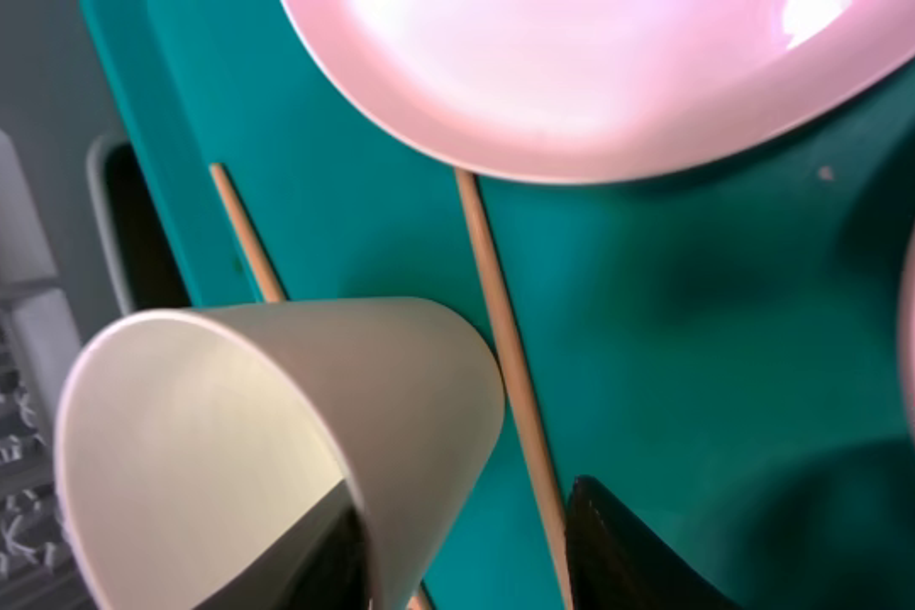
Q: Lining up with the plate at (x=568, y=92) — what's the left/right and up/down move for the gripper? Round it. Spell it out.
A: right two centimetres, up six centimetres
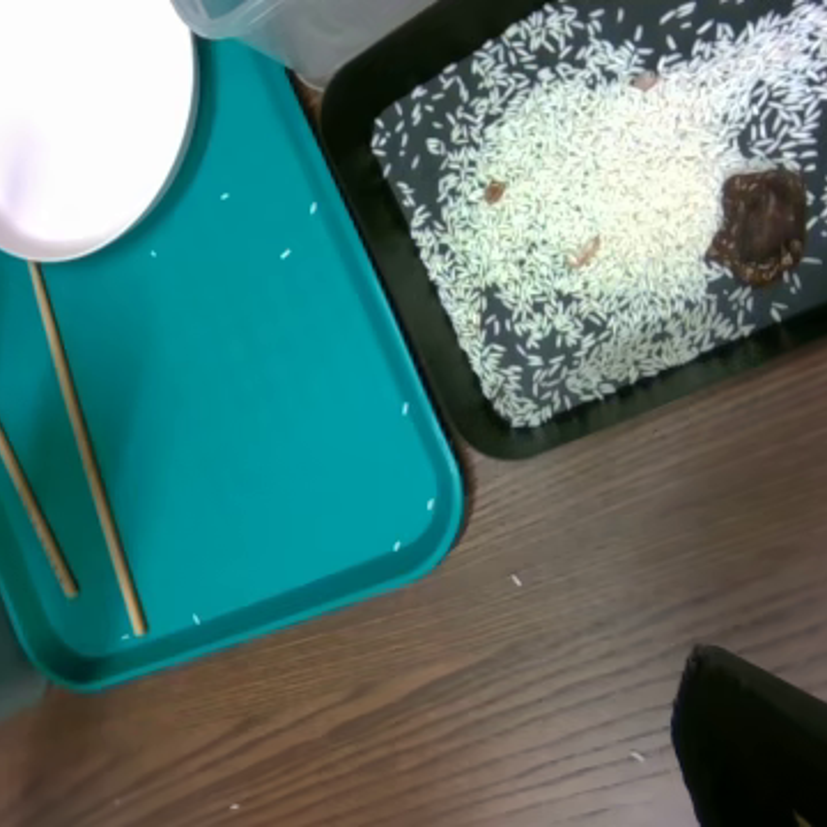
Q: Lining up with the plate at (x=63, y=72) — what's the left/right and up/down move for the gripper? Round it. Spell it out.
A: left fifteen centimetres, up seven centimetres
